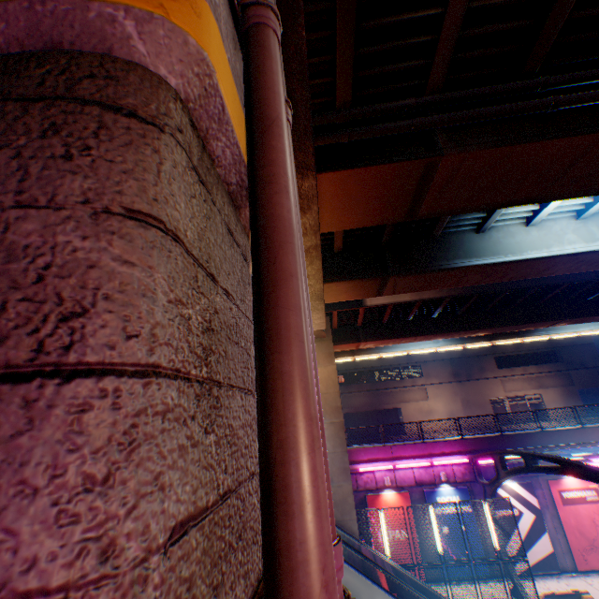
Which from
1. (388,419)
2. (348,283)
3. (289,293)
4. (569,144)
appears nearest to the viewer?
(289,293)

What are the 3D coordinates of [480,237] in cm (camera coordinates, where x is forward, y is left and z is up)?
(1098, -664, 228)

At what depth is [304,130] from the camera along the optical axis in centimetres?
425

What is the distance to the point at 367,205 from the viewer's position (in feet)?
22.8

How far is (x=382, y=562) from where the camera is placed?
536 inches

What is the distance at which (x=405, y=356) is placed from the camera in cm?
4134

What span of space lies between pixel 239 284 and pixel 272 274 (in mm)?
602

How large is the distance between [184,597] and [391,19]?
7175 mm

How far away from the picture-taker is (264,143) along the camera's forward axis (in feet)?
4.26

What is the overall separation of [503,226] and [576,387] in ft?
134

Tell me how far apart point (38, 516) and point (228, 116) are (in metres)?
1.50

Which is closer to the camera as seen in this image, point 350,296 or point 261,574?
point 261,574

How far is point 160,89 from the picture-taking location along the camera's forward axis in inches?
40.9

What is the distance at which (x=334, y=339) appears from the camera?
21484 mm

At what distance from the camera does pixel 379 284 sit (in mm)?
11445

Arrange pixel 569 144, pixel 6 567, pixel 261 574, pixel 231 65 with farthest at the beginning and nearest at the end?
pixel 569 144 > pixel 231 65 > pixel 261 574 > pixel 6 567

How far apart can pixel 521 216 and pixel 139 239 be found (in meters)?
13.3

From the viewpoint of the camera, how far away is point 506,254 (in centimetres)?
1066

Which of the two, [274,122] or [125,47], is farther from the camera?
[274,122]

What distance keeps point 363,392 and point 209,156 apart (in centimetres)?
4200

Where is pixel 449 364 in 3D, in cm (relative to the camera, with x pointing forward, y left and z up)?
(4038, -2025, -877)

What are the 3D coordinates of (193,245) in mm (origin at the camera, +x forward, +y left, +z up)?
(1057, 375, 190)

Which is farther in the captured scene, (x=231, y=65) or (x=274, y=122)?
(x=231, y=65)
